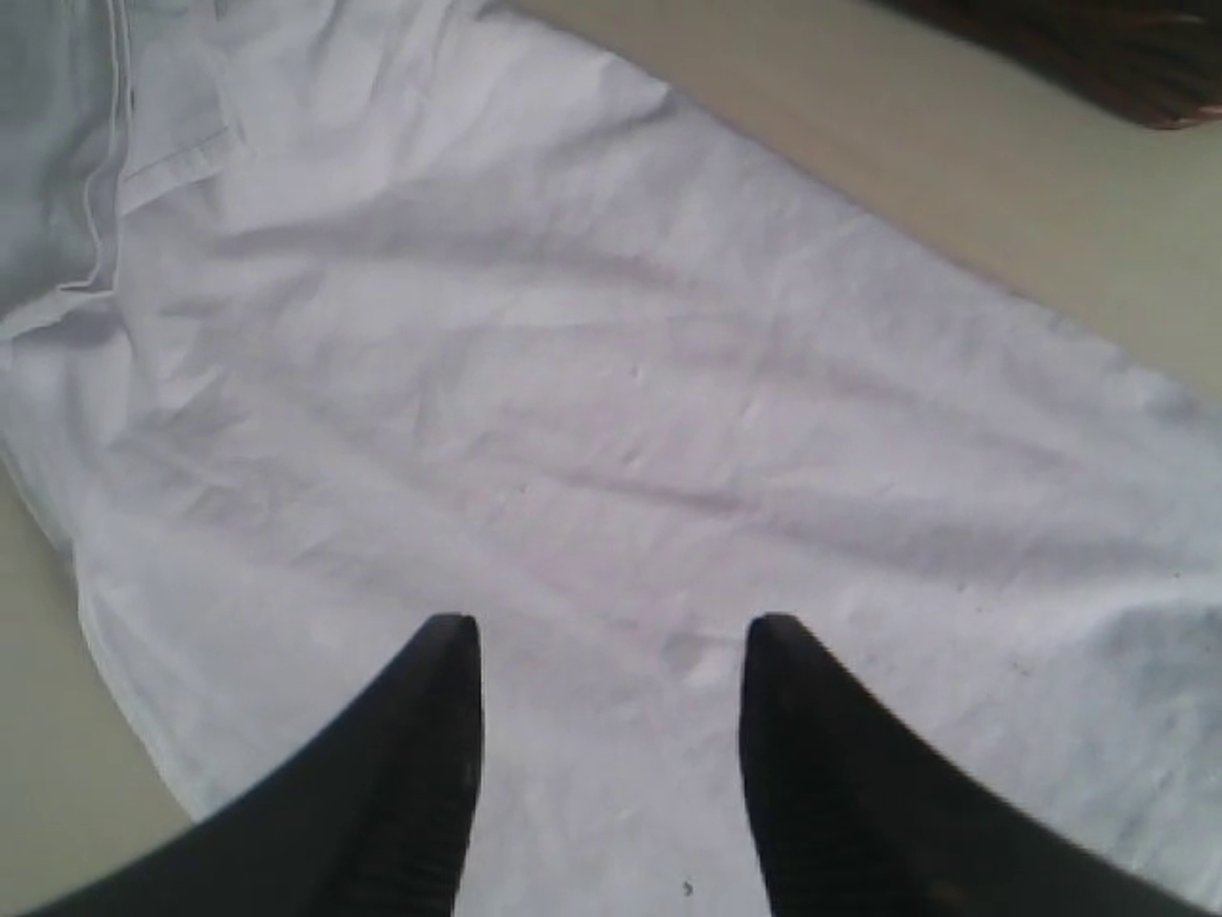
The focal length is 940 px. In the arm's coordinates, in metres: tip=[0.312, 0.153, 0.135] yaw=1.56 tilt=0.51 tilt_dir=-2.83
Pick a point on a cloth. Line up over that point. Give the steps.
Cloth: at (472, 329)
Where the gripper would land: (689, 592)
Gap right in the picture ≈ -0.072 m
Gap up in the picture ≈ 0.082 m
Picture right, in the arm's axes = (cos(yaw), sin(yaw)) = (cos(1.56), sin(1.56)) = (0.011, 1.000)
Picture up, in the arm's axes = (-sin(yaw), cos(yaw)) = (-1.000, 0.011)
Move = gap right × picture right + gap up × picture up = -0.072 × (0.011, 1.000) + 0.082 × (-1.000, 0.011) = (-0.083, -0.071) m
New position = tip + move = (0.312, 0.153) + (-0.083, -0.071) = (0.229, 0.082) m
Distance to move = √((-0.083)² + (-0.071)²) = 0.109 m
Lined up to begin with (within 0.02 m)? 0.109 ≥ 0.02, so no
